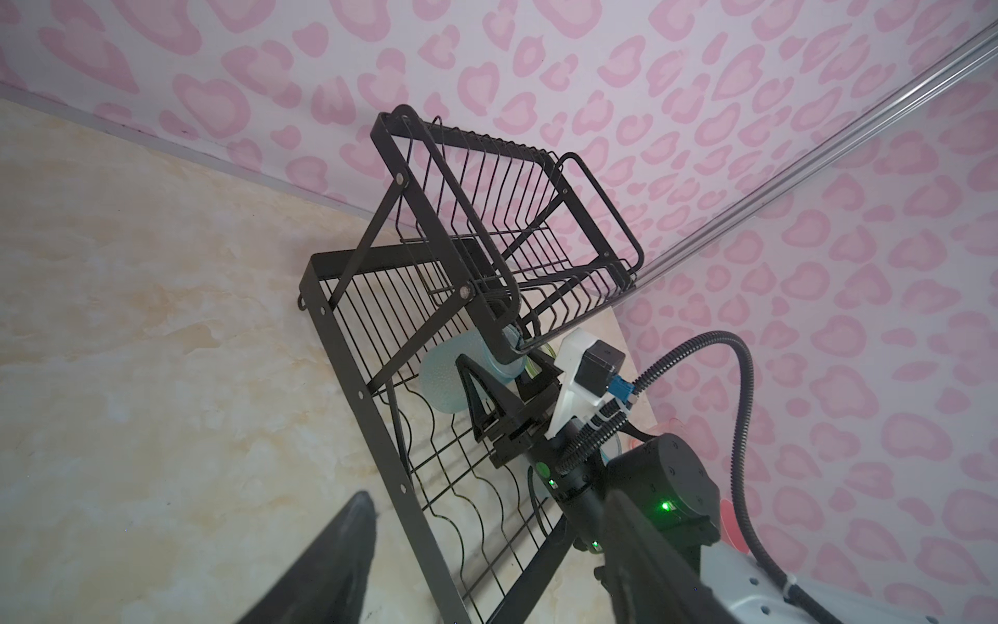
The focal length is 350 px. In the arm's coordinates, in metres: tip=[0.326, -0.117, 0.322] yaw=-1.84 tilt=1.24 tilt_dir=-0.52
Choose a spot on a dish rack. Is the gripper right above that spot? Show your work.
Dish rack: at (465, 278)
Where the gripper would land: (263, 583)
Error right in the picture: about 0.028 m
Error up in the picture: about 0.148 m
Picture right, in the arm's axes = (cos(yaw), sin(yaw)) = (cos(-1.84), sin(-1.84)) = (-0.266, -0.964)
Picture up, in the arm's axes = (-sin(yaw), cos(yaw)) = (0.964, -0.266)
Move = error right * picture right + error up * picture up = 0.028 * (-0.266, -0.964) + 0.148 * (0.964, -0.266) = (0.135, -0.066) m
Target = tip + move = (0.326, -0.117) + (0.135, -0.066) = (0.461, -0.183) m
Length of the move = sqrt(0.135^2 + (-0.066)^2) = 0.150 m
Lined up (within 0.02 m)? 0.150 >= 0.02, so no
